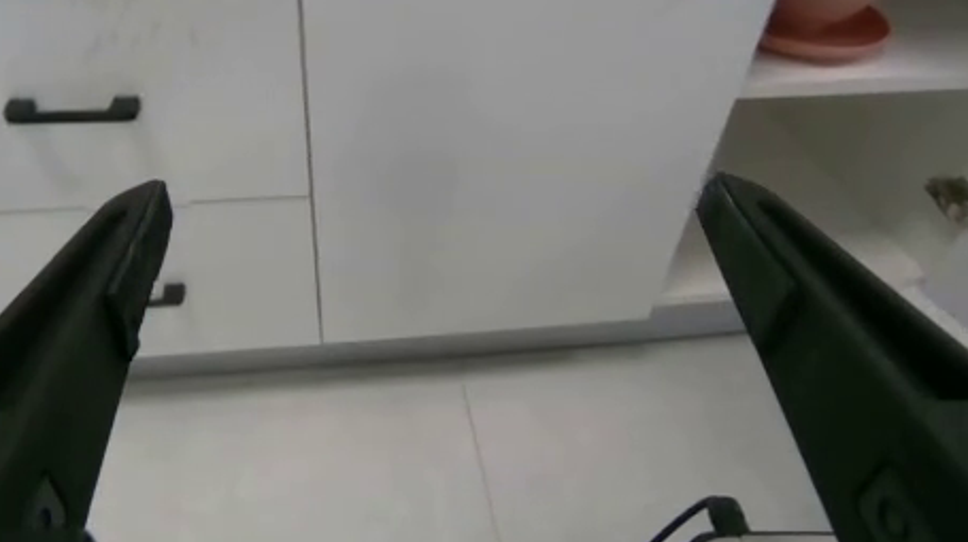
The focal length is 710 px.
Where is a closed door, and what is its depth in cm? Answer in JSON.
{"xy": [522, 64], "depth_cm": 56.7}
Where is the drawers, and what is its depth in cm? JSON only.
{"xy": [77, 64], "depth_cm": 53.4}
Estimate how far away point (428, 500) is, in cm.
75.4
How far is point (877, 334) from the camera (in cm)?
9.2
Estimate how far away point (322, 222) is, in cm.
65.2
